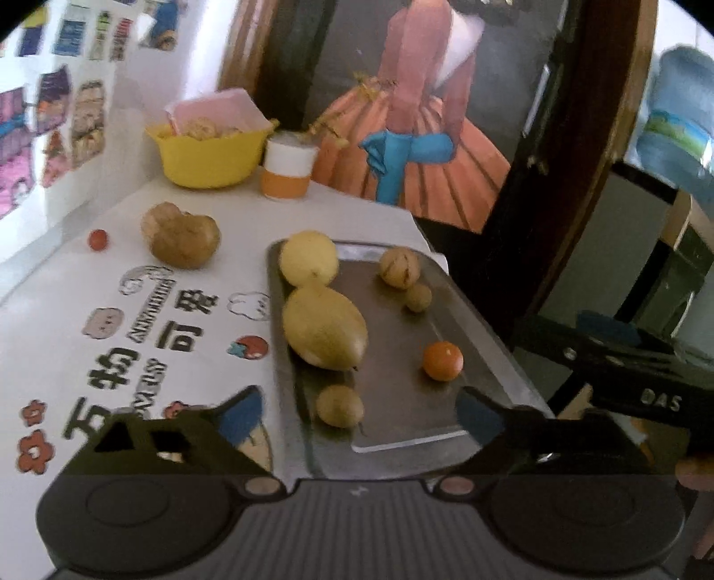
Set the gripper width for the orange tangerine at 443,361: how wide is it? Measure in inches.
1.3 in
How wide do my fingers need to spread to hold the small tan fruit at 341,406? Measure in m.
0.031 m
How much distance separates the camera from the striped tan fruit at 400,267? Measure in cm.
34.1 cm
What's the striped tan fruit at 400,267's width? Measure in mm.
45 mm
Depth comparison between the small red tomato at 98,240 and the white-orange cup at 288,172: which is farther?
the white-orange cup
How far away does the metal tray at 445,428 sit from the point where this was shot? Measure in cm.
21.9 cm
